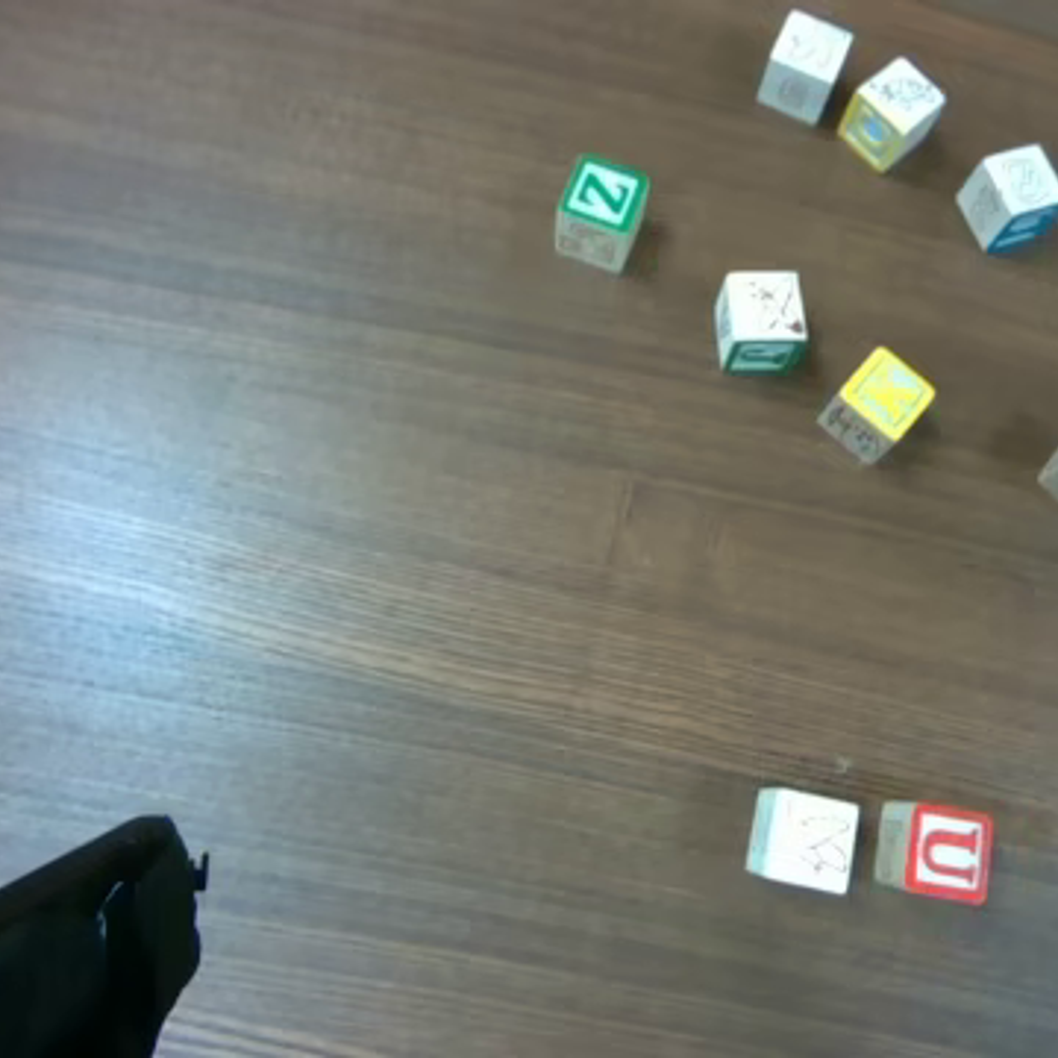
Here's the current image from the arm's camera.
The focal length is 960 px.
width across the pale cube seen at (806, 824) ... 0.035 m.
